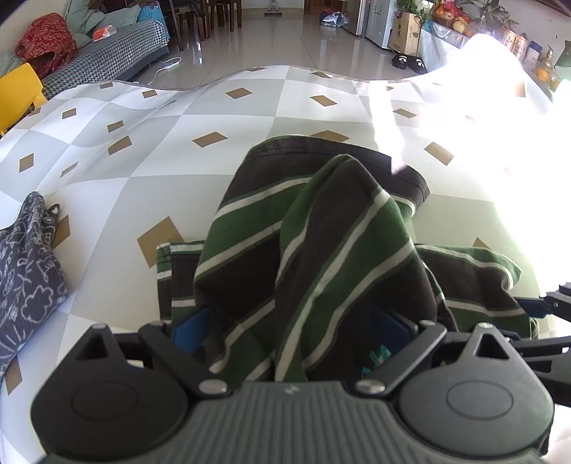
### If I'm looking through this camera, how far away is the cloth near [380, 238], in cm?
Maybe 13.5 cm.

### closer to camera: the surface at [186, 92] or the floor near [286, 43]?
Closer: the surface at [186, 92]

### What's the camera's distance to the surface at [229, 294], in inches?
7.1 in, roughly.

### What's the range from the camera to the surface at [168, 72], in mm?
Maybe 1301 mm.

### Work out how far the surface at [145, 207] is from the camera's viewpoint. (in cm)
I'd estimate 26.9 cm.

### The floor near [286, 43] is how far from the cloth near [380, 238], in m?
Straight line: 2.310 m.

